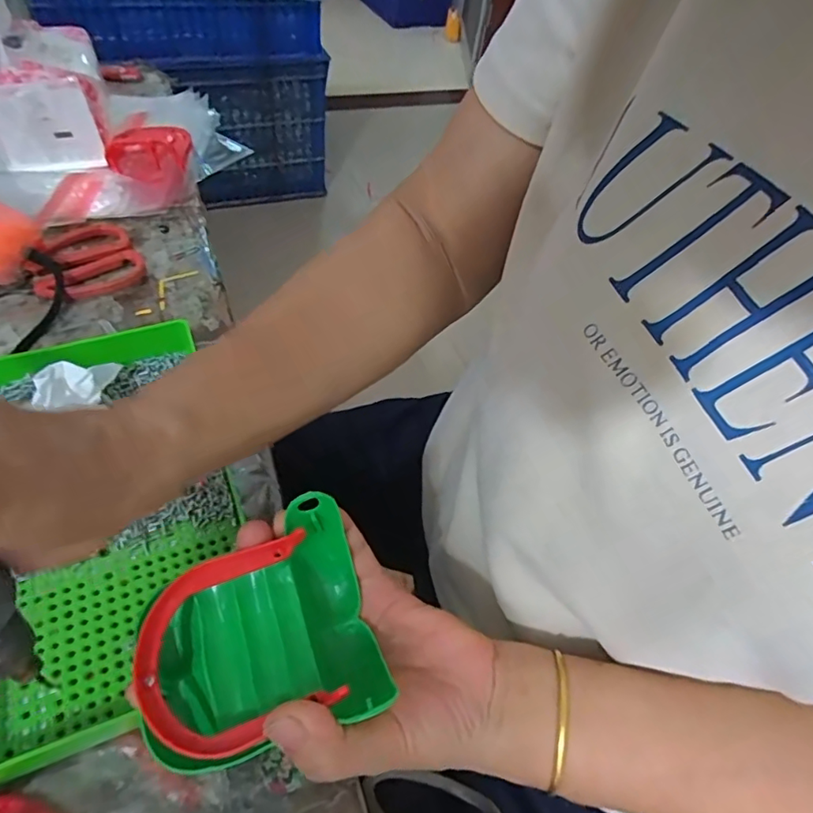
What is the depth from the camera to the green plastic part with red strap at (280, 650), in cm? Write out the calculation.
Edges: (132, 675), (361, 598)
True span across the view: about 10.5 cm
Span in pixels = sqrt((361 - 132)^2 + (675 - 598)^2) = 242 px
Focal length: about 540 px
Depth = focal length * true span / span in pixels = 540 * 10.5 / 242 = 23.4 cm
